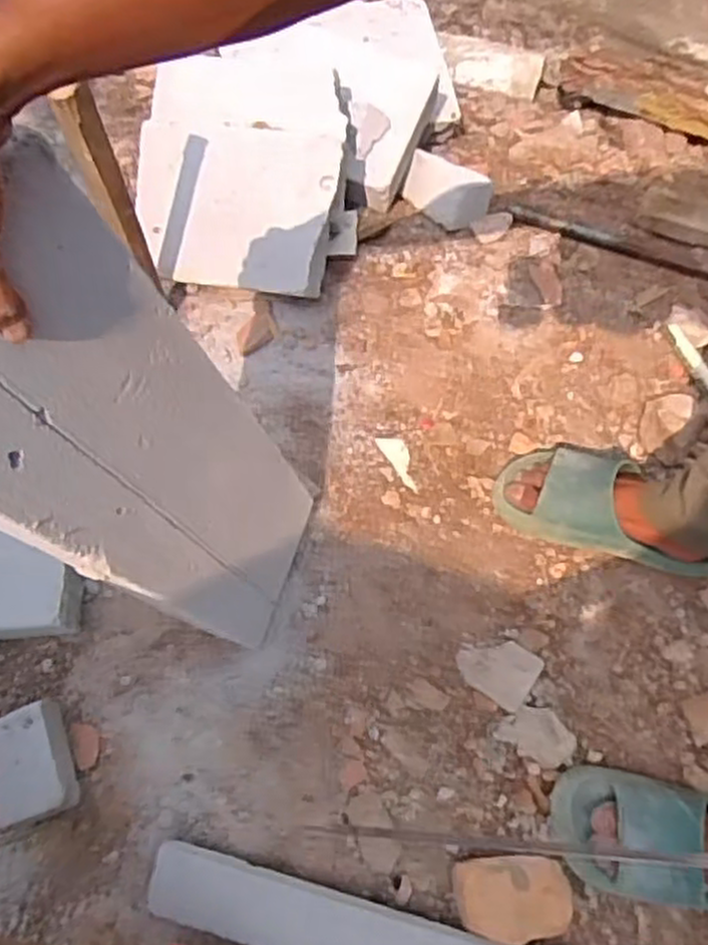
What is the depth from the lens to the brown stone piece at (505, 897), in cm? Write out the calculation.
Opposite edges: (454, 898), (573, 898)
Real size parallel to the image plane ~ 12.6 cm
Size in pixels = 573 - 454 = 119 px
Focal length ~ 770 px
Distance = focal length * real size / size in pixels = 770 * 12.6 / 119 = 81.5 cm
